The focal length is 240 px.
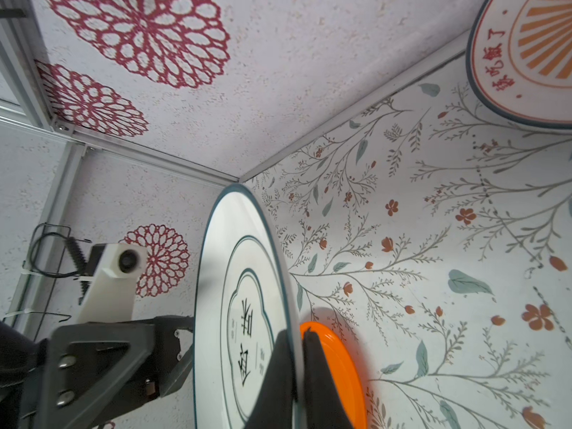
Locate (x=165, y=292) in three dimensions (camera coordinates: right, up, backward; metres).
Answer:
(-0.309, -0.188, -0.643)

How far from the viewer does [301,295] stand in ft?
1.212

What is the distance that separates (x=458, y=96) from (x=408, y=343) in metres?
0.232

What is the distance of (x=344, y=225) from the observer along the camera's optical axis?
0.324 meters

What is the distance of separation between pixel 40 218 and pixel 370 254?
0.639 meters

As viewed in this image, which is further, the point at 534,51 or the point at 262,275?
the point at 534,51

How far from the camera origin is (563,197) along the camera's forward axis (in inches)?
6.15

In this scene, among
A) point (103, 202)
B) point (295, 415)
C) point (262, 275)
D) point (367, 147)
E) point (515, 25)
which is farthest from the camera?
point (103, 202)

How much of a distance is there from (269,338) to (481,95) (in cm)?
24.5

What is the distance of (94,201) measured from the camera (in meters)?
0.583

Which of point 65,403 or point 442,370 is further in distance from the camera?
point 442,370

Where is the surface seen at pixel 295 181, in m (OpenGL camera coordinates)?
(0.020, 0.059, -0.445)

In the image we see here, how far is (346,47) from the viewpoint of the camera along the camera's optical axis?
0.300 meters

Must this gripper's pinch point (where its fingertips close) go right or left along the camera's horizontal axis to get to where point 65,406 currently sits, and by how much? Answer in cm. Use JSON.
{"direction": "left", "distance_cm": 14.9}

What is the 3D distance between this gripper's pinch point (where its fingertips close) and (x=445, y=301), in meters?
0.177

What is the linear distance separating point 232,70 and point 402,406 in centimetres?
43.9

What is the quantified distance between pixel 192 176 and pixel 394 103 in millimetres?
578

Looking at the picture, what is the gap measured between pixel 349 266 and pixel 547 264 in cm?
17.9

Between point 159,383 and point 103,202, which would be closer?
point 159,383

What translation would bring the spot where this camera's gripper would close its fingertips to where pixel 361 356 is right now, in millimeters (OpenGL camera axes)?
(80, -99, -170)

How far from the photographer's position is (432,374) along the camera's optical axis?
0.204 metres

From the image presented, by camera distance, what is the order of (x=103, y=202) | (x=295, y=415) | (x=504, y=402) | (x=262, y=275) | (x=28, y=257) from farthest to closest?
1. (x=103, y=202)
2. (x=28, y=257)
3. (x=504, y=402)
4. (x=262, y=275)
5. (x=295, y=415)

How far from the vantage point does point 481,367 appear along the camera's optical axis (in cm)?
17.7

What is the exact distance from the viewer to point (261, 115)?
17.82 inches

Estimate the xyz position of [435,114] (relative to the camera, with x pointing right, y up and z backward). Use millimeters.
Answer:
(159, 99, -244)

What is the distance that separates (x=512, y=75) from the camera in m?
0.187

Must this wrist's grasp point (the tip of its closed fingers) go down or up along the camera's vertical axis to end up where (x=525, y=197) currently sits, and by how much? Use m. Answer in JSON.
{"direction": "up", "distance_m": 0.061}
